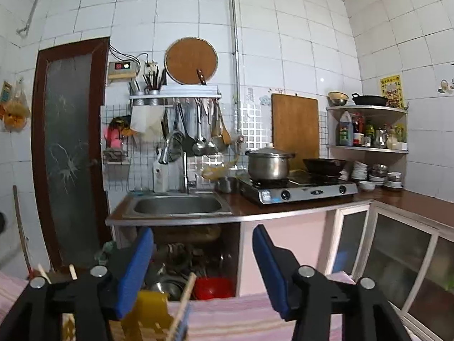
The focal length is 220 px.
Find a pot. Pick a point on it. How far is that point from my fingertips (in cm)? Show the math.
Where the fingertips would meet: pixel (203, 232), depth ~ 12.9 cm
Pot: pixel (268, 164), depth ~ 115.0 cm
Ahead = object depth - fingertip depth = 115.0 - 12.9 = 102.1 cm
Right of the fingertips ~ 36.2 cm
Down from the fingertips ~ -7.2 cm
Total distance = sqrt(ahead**2 + right**2 + down**2) = sqrt(102.1**2 + 36.2**2 + (-7.2)**2) = 108.6 cm
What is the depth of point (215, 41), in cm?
141.3
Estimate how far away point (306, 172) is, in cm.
150.7
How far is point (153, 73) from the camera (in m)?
1.354
